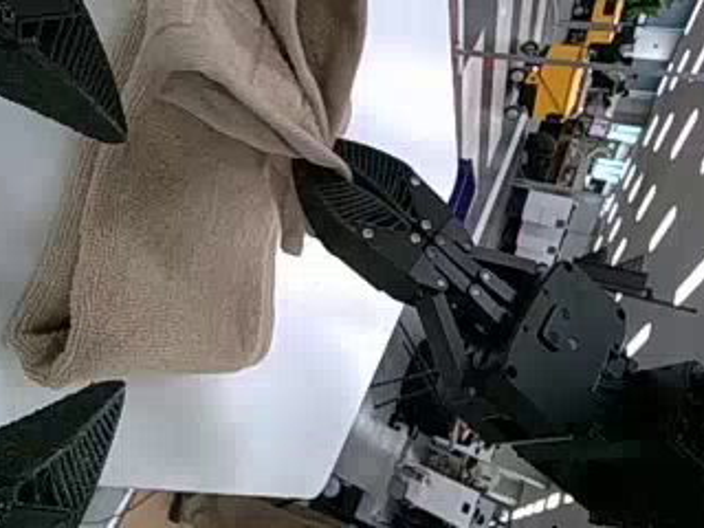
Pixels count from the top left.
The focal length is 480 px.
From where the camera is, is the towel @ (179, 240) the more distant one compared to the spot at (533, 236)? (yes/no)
No

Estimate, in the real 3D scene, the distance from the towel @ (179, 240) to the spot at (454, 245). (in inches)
Roughly 5.7in

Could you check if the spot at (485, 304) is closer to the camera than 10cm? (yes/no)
No

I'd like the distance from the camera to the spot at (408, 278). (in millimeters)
Roughly 227mm

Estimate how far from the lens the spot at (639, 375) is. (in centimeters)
Roughly 23.7cm

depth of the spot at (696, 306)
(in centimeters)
Roughly 546.4cm

